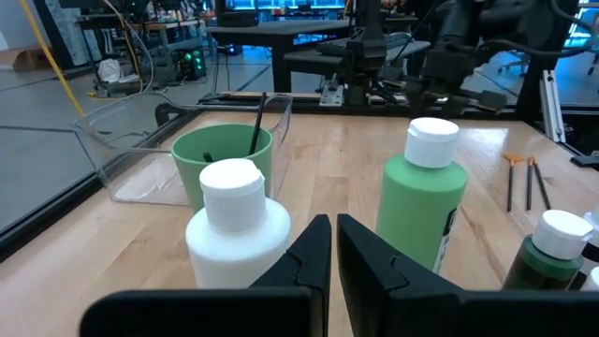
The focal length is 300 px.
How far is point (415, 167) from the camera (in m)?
0.180
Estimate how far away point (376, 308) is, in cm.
6.6
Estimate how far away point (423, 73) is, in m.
0.422
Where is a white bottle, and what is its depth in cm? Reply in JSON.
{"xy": [238, 232], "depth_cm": 13.2}
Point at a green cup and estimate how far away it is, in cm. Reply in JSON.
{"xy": [223, 140], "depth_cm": 29.6}
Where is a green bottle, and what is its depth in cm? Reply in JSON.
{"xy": [425, 179], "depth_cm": 17.5}
